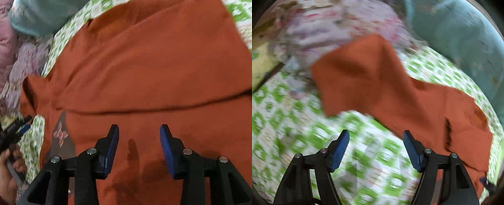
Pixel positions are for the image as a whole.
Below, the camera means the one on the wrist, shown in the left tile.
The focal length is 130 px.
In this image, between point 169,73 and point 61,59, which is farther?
point 61,59

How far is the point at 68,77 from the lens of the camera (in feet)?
0.911

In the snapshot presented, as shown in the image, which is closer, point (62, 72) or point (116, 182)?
point (116, 182)

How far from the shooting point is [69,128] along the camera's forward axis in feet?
0.764

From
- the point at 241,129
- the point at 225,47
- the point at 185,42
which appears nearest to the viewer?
the point at 241,129

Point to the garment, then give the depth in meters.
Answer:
(160, 59), 0.162 meters

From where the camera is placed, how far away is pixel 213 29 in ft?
0.390

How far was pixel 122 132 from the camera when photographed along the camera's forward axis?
0.550 feet

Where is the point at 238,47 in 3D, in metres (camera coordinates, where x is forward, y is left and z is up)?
(0.095, -0.137, 0.067)

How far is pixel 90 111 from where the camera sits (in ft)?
0.680

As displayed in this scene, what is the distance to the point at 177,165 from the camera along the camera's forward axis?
0.225 feet

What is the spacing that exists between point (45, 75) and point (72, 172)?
49.7 cm

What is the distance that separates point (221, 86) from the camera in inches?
4.27

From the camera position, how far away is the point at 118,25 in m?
0.224

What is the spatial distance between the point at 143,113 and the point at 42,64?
1.721 feet

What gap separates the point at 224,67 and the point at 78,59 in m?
0.294

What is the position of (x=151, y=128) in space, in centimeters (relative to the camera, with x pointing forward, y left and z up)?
(14.9, -3.0, -3.2)

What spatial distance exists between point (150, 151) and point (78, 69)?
0.746ft
